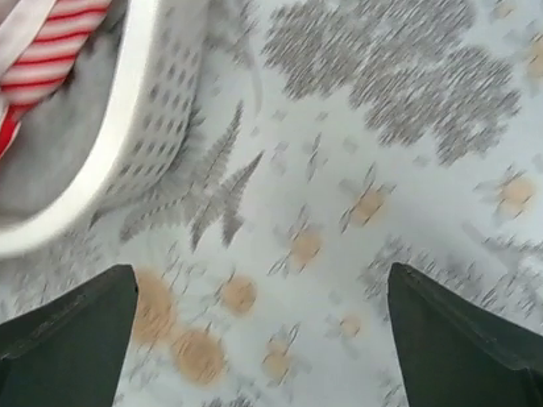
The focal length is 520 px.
Of the pair point (29, 231) and point (117, 370), the one farther out is point (29, 231).
Point (298, 161) is at a depth of 0.249 metres.
The distance between the camera and point (531, 224) comes out to 0.214 metres.
The camera is separated from point (492, 322) by 0.099 metres.
The 3D distance between point (531, 224) and point (274, 148) comes to 0.119 metres.
Point (272, 356) has a depth from the camera of 0.251 metres.
The distance between the camera and point (274, 148) comes out to 0.253 metres.
Going straight from point (272, 356) to point (298, 161) covers 0.095 metres.
